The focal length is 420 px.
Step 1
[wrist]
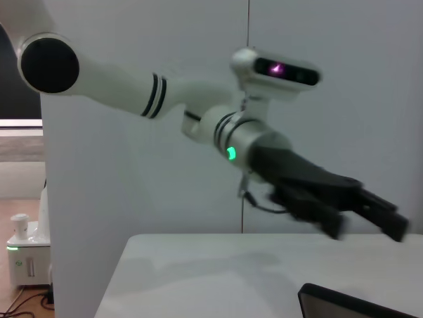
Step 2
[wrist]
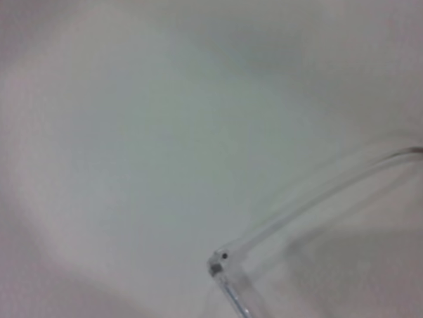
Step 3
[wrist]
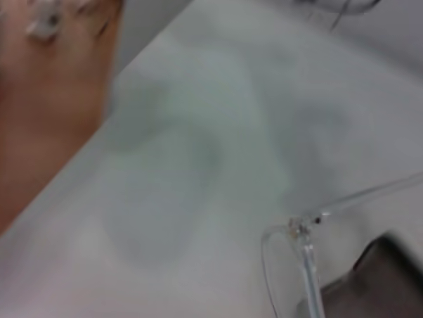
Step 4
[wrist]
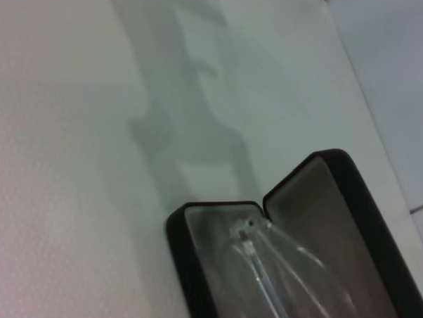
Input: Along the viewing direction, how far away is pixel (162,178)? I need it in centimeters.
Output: 23.5 cm.
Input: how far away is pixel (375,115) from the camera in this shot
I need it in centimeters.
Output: 53.0 cm.
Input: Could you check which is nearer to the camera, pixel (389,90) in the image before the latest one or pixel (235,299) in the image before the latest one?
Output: Pixel (235,299) in the image before the latest one.
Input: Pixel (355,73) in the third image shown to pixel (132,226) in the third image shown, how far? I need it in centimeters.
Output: 53.7 cm.
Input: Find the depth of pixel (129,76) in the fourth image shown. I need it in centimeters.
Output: 25.7 cm.
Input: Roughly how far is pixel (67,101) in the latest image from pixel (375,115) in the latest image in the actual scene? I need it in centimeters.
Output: 41.9 cm.
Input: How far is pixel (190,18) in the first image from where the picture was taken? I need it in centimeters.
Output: 80.6 cm.
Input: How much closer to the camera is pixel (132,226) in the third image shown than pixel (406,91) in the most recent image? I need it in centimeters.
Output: 16.5 cm.
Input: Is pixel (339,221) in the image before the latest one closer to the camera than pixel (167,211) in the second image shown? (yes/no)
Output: No.
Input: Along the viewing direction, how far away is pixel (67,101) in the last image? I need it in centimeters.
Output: 21.4 cm.
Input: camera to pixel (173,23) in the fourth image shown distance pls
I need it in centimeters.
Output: 32.5 cm.
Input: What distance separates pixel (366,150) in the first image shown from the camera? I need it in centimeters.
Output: 84.4 cm.
